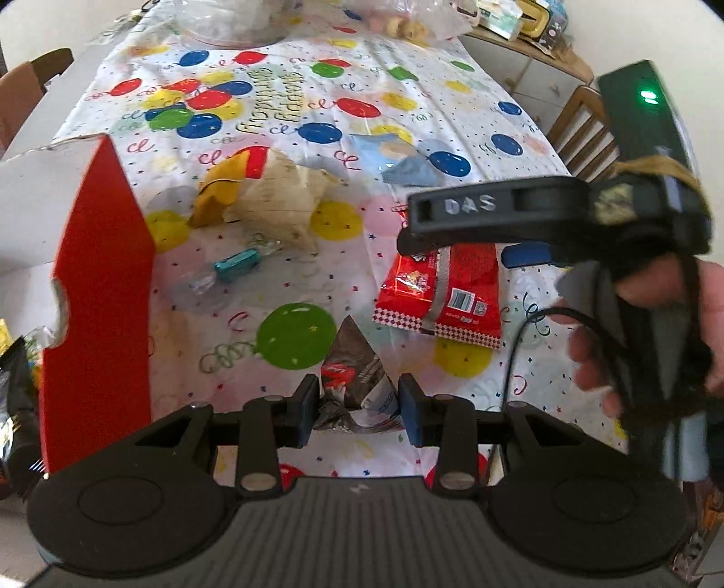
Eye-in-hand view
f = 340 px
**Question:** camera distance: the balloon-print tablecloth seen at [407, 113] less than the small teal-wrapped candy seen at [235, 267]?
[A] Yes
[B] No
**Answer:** [B]

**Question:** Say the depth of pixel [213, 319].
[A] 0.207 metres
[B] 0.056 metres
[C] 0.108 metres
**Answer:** [A]

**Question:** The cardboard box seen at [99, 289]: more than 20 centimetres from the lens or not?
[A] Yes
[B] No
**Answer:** [B]

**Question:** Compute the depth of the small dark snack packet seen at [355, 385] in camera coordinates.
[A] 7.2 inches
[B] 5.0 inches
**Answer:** [B]

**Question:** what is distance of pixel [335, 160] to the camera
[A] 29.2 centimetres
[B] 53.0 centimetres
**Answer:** [A]

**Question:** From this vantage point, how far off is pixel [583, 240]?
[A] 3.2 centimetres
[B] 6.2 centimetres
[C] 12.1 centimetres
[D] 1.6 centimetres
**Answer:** [C]

